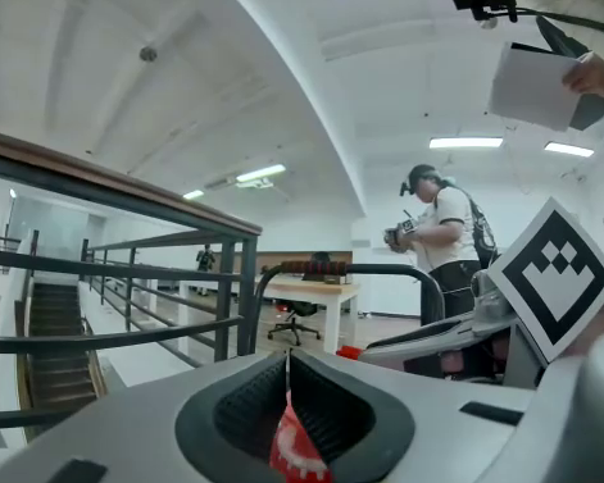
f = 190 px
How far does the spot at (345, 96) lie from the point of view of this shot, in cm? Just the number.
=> 268.9
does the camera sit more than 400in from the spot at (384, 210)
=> No
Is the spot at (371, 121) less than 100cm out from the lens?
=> No
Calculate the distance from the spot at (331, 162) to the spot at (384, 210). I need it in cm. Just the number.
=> 240.2
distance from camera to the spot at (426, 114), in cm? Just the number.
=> 275.3
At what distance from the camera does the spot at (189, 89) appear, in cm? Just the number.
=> 248.7
